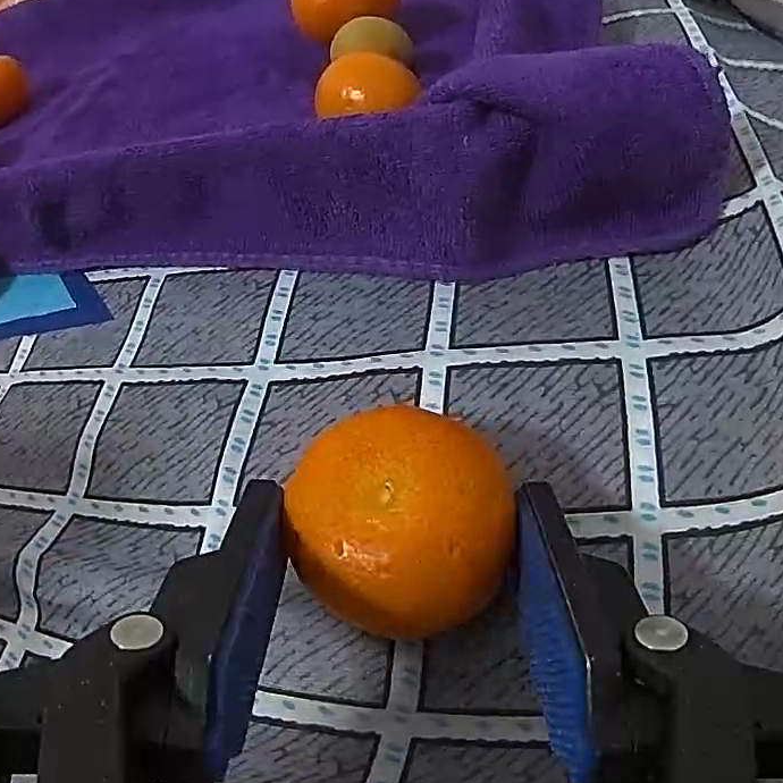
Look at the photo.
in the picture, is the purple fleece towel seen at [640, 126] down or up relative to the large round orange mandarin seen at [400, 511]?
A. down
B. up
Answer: B. up
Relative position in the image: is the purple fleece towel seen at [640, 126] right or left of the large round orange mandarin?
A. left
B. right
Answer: B. right
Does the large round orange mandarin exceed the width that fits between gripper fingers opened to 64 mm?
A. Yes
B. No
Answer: B. No
